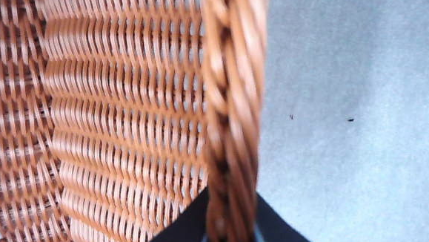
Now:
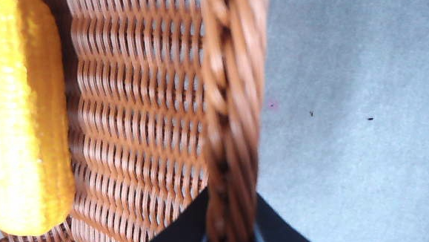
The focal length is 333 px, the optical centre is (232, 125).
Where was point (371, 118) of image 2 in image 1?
[352, 119]
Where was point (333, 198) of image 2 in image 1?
[317, 201]
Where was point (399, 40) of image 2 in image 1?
[377, 39]
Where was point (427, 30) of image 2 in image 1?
[405, 28]
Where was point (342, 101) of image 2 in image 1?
[321, 103]
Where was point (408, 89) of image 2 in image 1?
[389, 88]
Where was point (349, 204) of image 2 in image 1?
[333, 207]
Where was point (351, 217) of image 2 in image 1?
[336, 219]
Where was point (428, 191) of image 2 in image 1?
[415, 192]
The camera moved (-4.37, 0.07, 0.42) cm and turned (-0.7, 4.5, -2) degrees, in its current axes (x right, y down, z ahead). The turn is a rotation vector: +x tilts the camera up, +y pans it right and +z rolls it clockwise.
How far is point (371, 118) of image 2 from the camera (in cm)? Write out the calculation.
Same point in image 1: (352, 119)
Lens distortion: small
Without the rotation = (352, 119) rotated by (0.7, -4.5, 2) degrees = (323, 119)
Parallax in x = 323 − 371 = -48 px
Pixels from centre = 323 − 232 = 91 px
Depth = (focal length × move right − pixels from centre × move ahead) ÷ parallax = (333 × (-4.37) − 91 × 0.42) ÷ (-48) = (-1455.21 − 38.22) ÷ (-48) = -1493.43 ÷ (-48) = 31.1 cm
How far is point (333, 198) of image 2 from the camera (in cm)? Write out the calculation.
Same point in image 1: (317, 201)
Lens distortion: small
Without the rotation = (317, 201) rotated by (0.7, -4.5, 2) degrees = (287, 198)
Parallax in x = 287 − 333 = -46 px
Pixels from centre = 287 − 232 = 55 px
Depth = (focal length × move right − pixels from centre × move ahead) ÷ parallax = (333 × (-4.37) − 55 × 0.42) ÷ (-46) = (-1455.21 − 23.1) ÷ (-46) = -1478.31 ÷ (-46) = 32.1 cm
